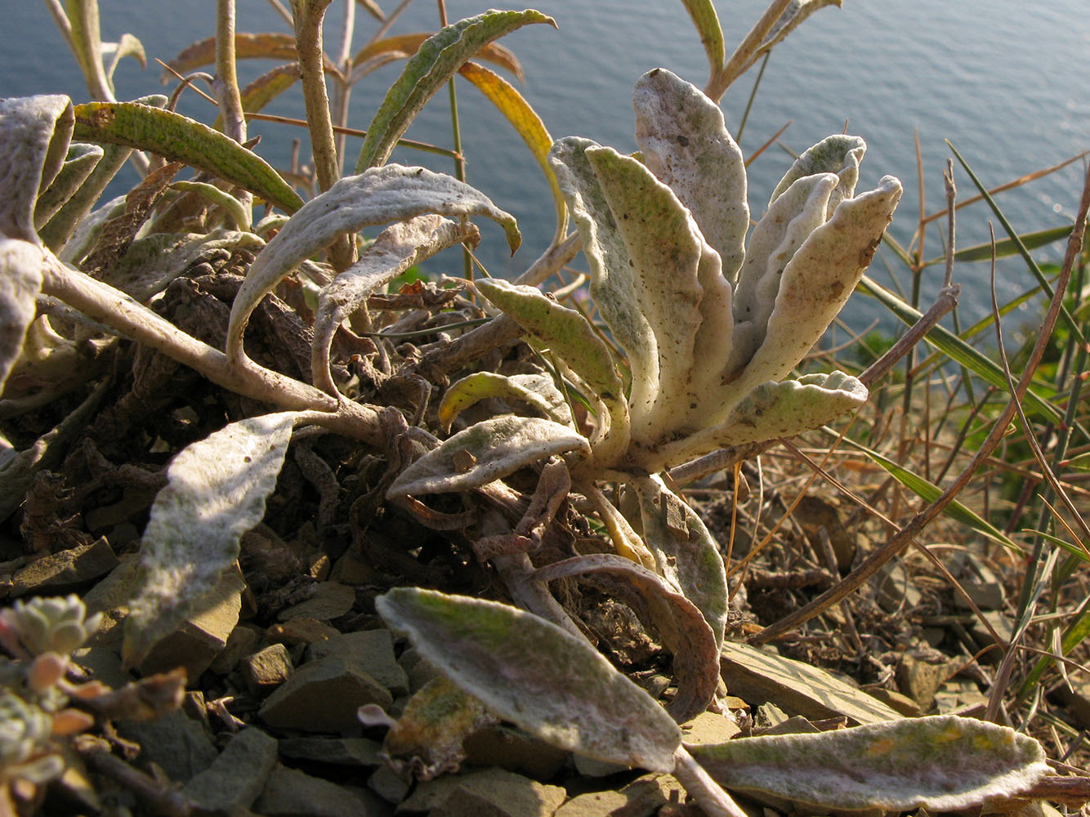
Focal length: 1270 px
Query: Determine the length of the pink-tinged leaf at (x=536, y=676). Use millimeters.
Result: 54
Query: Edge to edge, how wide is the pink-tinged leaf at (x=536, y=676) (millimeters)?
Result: 17
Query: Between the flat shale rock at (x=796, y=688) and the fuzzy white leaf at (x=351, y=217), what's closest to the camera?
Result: fuzzy white leaf
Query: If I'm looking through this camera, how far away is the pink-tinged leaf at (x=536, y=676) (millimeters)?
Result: 208
